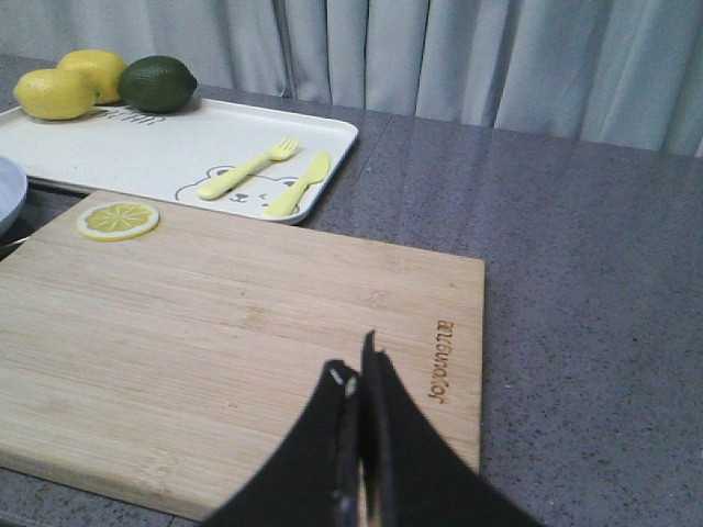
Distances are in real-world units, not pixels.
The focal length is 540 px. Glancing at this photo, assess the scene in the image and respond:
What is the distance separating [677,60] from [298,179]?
0.478 metres

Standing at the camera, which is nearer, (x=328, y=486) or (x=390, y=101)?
(x=328, y=486)

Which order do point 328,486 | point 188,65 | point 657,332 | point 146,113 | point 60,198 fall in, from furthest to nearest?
1. point 188,65
2. point 146,113
3. point 60,198
4. point 657,332
5. point 328,486

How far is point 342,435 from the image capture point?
0.272ft

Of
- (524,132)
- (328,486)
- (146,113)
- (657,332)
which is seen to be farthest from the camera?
(524,132)

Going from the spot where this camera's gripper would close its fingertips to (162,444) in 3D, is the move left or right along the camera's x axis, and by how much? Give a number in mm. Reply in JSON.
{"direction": "left", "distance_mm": 91}

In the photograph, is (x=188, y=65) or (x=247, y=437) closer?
(x=247, y=437)

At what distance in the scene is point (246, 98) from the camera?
2.514 feet

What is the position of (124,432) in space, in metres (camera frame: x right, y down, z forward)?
(-0.108, 0.087, 0.263)

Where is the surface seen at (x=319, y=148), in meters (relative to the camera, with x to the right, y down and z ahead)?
(-0.033, -0.115, 0.611)

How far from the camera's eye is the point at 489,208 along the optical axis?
53.2cm

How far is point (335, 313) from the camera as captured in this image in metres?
0.348

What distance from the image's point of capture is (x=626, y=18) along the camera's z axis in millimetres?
645

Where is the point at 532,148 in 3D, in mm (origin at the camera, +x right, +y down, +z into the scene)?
(230, -128, 679)

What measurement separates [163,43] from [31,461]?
679mm

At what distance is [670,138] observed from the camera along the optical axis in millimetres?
699

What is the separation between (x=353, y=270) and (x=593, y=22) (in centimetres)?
48.9

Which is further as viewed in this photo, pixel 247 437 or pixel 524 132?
pixel 524 132

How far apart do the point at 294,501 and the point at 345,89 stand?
29.00 inches

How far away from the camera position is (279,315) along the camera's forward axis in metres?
0.343

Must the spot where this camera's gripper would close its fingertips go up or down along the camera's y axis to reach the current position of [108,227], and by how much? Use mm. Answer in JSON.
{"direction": "up", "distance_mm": 49}

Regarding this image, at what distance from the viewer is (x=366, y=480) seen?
9.7 centimetres

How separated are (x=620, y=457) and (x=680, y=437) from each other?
0.146 feet

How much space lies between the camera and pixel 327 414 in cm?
8.8

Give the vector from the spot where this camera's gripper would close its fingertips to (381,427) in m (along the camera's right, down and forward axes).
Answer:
(0.002, -0.004, -0.032)

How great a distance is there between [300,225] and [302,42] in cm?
36.6

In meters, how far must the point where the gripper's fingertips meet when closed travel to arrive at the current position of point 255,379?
0.191
